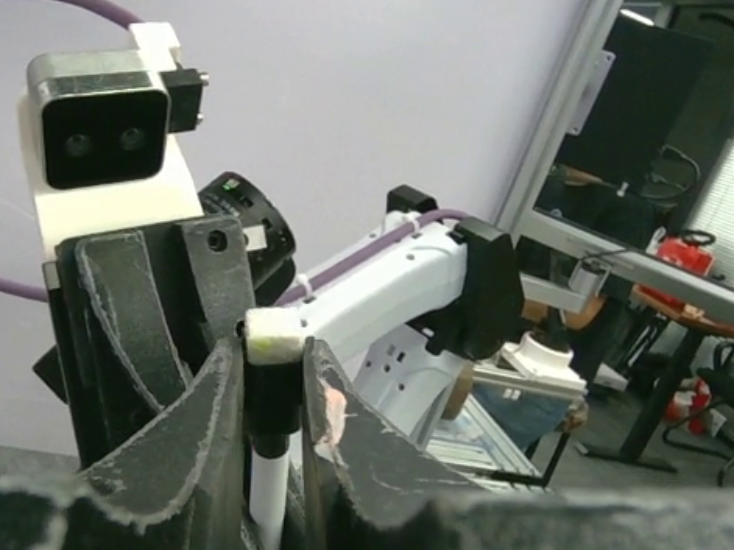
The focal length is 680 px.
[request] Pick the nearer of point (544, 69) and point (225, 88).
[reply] point (225, 88)
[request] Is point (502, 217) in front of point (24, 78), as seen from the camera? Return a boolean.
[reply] false
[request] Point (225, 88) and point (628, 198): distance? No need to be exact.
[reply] 58cm
